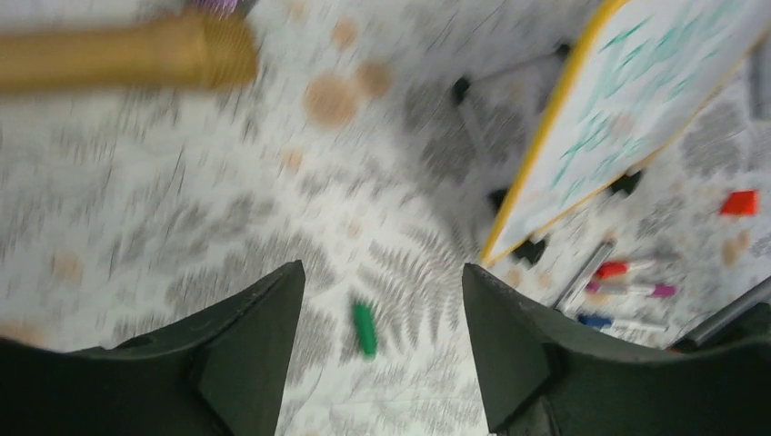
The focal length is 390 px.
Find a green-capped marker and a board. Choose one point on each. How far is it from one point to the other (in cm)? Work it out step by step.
Green-capped marker: pixel (362, 312), depth ≈ 28.9 cm
Board: pixel (659, 49), depth ≈ 22.2 cm
Difference across the image ≈ 24.1 cm
Depth difference = 28.9 − 22.2 = 6.7 cm
Total distance = √(difference across the image² + depth difference²) = √(24.1² + 6.7²) = 25.0 cm
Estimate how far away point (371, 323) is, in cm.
29.1
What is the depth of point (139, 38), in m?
0.202
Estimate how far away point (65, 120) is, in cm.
22.1
